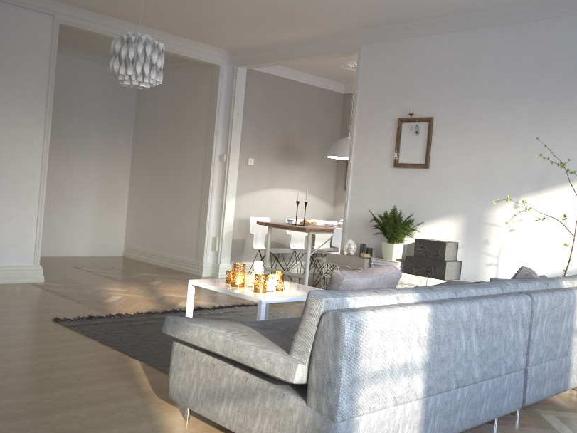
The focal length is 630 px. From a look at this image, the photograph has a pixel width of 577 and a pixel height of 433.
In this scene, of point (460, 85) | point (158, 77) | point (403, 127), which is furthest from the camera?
point (403, 127)

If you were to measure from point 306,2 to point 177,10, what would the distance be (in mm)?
1406

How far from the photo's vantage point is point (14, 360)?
3.75 m

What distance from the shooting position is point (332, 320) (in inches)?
89.1

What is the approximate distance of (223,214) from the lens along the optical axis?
25.7 feet

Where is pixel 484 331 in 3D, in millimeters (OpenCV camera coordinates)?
(914, 535, 2905)

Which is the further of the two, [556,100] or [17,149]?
[17,149]

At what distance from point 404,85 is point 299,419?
4.20 metres

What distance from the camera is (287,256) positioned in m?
8.83

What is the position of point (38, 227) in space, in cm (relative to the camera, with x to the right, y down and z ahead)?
(-250, 11, 643)

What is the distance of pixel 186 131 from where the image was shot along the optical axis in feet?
27.2

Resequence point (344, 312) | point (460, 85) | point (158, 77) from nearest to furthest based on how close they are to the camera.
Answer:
point (344, 312), point (158, 77), point (460, 85)

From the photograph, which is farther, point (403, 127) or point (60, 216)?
point (60, 216)

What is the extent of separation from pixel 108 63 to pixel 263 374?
7.26 meters

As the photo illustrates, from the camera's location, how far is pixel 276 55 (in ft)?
23.7

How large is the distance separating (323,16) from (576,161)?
8.63 feet

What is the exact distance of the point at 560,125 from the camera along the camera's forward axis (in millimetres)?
4790

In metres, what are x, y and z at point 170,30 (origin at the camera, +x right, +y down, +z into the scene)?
(-1.30, -2.05, 7.02)

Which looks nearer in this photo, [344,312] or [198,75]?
[344,312]

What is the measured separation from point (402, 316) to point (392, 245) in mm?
3202

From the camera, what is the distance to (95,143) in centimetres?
889

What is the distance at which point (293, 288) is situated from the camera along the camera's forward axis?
159 inches

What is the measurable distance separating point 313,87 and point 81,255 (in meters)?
3.99
